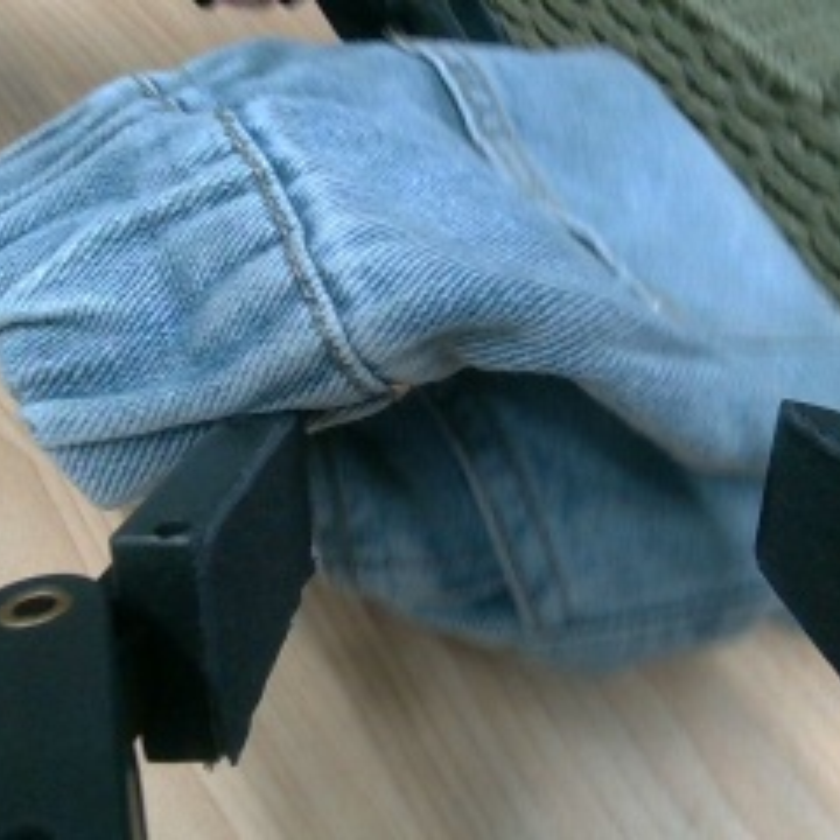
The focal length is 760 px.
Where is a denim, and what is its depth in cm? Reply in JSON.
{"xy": [421, 243], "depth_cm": 9.2}
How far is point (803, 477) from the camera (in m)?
0.09
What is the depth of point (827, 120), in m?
0.23
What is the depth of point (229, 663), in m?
0.07
